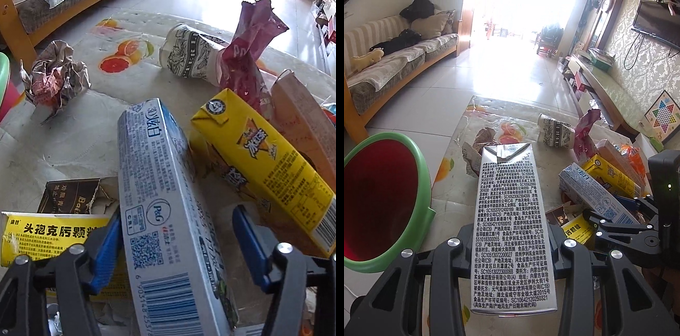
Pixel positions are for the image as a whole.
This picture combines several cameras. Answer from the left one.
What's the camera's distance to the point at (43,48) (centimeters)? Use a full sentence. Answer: The range from the camera to the point at (43,48) is 94.1 cm.
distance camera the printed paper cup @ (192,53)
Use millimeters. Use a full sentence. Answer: From the lens, the printed paper cup @ (192,53) is about 189 mm away.
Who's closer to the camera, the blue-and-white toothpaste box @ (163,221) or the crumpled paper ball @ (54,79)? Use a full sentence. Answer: Of the blue-and-white toothpaste box @ (163,221) and the crumpled paper ball @ (54,79), nearest the camera position is the blue-and-white toothpaste box.
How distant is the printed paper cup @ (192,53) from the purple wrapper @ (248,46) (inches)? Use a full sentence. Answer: The actual distance between the purple wrapper @ (248,46) and the printed paper cup @ (192,53) is close to 2.5 in.
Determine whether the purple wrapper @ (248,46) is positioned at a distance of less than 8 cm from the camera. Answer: nope
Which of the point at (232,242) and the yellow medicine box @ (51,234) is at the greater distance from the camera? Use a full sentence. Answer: Between the point at (232,242) and the yellow medicine box @ (51,234), the one lying at greater depth is the point at (232,242).
